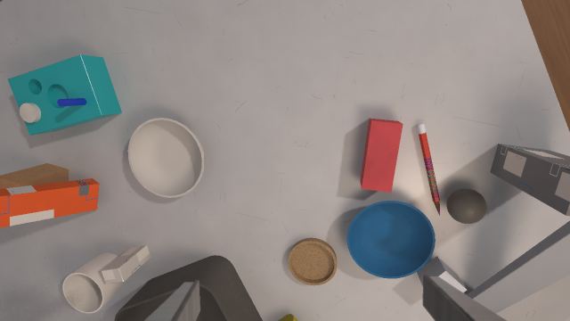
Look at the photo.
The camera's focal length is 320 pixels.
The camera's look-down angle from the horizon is 74 deg.
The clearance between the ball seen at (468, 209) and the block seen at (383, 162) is 7 cm.
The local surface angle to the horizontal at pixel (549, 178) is 90 deg.
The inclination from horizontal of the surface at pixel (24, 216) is 62 deg.
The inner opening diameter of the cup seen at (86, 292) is 6 cm.
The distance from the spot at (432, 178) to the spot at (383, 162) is 7 cm.
